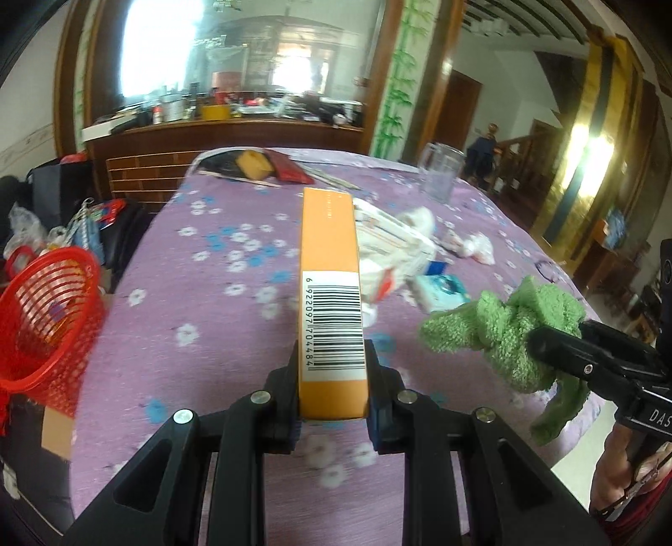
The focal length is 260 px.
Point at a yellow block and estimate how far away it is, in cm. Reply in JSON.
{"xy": [332, 366], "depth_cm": 8.6}
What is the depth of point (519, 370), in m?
0.105
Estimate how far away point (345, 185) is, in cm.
55.3
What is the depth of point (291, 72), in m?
0.766
